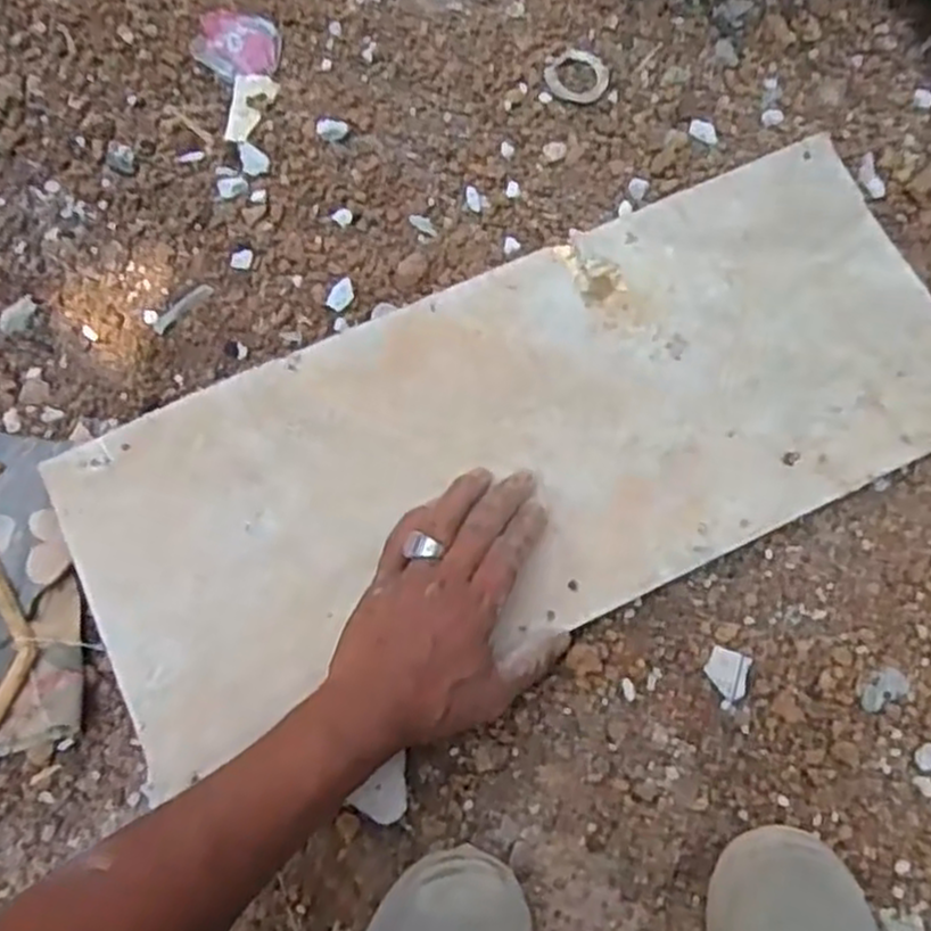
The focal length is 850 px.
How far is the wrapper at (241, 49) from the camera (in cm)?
62.4
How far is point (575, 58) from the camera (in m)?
0.62
